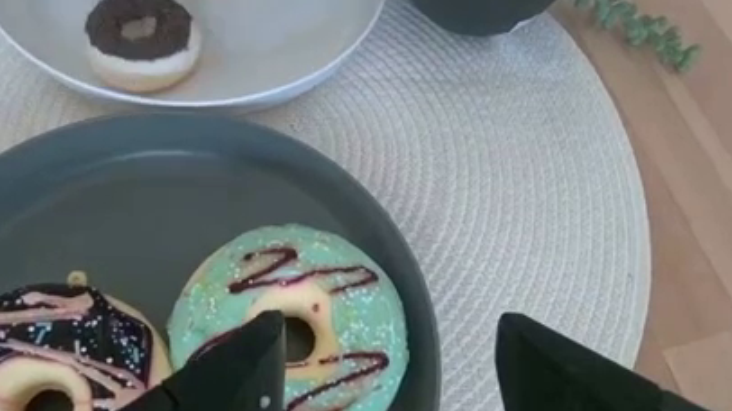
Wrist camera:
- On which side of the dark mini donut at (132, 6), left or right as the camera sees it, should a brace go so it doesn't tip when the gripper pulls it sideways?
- right
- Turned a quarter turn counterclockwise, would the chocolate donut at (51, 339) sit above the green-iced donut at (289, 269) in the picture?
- no
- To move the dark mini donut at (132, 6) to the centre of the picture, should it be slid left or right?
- right
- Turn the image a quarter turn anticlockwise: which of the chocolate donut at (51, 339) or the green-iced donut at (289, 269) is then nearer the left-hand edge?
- the green-iced donut
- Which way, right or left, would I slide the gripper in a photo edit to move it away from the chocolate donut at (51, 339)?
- right
